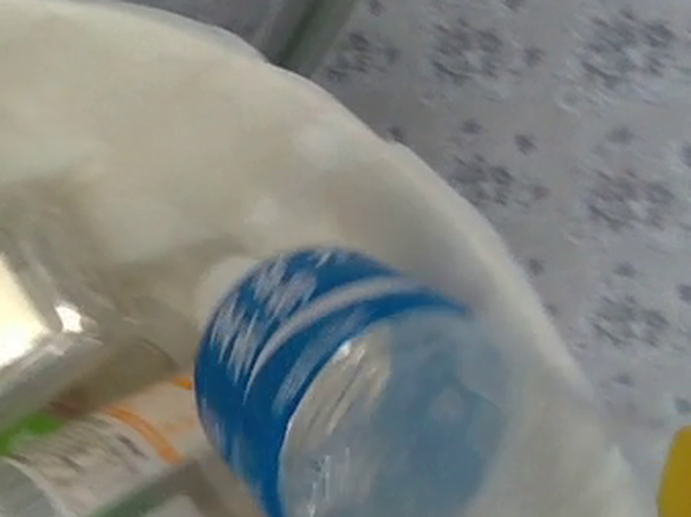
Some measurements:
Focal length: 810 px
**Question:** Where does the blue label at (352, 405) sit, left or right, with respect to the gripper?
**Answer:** right

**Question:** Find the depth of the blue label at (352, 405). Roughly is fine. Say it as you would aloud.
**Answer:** eighteen centimetres

